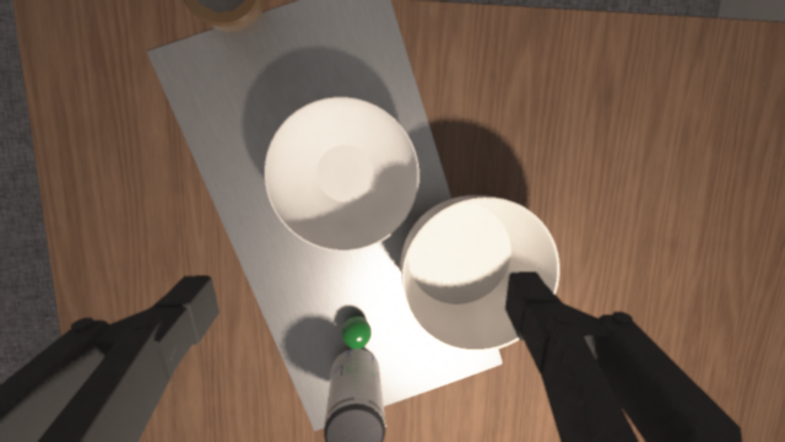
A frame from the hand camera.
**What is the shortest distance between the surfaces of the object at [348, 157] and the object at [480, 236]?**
about 14 mm

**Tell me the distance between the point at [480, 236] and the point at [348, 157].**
about 195 mm

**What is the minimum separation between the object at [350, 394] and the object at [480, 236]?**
about 93 mm

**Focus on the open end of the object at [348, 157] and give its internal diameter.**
about 162 mm

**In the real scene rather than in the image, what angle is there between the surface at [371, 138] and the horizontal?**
about 36°

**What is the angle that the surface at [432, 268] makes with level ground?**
about 0°

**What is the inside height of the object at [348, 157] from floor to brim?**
about 61 mm

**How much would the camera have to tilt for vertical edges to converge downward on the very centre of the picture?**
about 12°

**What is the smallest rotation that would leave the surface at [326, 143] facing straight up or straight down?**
about 29°

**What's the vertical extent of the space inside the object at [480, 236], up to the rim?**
about 90 mm

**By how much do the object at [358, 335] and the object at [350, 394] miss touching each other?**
about 11 mm

